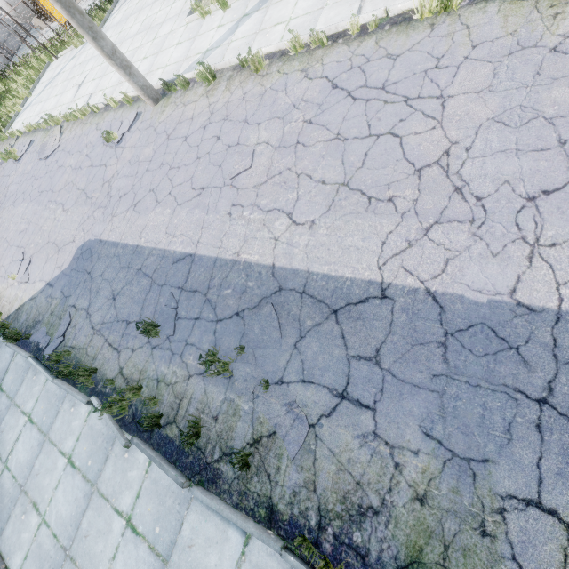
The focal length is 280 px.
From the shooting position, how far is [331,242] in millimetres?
4445

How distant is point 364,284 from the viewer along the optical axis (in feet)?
13.0

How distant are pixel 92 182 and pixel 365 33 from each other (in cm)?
877

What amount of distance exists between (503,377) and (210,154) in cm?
689

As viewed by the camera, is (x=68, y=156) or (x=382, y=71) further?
(x=68, y=156)

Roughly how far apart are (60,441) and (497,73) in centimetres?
992

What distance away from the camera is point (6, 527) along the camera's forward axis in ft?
18.1

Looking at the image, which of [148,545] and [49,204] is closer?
[148,545]

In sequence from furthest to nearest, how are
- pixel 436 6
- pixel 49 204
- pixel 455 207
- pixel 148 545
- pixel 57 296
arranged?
pixel 49 204 → pixel 57 296 → pixel 436 6 → pixel 148 545 → pixel 455 207

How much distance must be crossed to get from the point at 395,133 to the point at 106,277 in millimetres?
6971

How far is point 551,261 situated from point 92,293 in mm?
8566

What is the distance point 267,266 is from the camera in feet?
15.9

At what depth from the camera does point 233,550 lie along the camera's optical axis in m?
3.54

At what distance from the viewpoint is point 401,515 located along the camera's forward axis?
2949 millimetres

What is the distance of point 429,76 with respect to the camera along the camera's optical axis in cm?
468

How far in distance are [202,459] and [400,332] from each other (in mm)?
3362

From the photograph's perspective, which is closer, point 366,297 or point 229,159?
point 366,297

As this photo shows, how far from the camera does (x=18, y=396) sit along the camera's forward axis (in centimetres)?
692

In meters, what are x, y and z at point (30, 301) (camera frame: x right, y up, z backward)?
(-7.42, -0.51, -8.32)

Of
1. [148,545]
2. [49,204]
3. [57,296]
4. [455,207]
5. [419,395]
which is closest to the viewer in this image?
[419,395]

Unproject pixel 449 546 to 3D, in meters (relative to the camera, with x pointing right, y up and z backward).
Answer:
(1.57, -2.50, -2.71)

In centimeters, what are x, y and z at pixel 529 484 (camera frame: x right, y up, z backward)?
(225, -184, -262)

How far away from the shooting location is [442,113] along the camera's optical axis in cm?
434
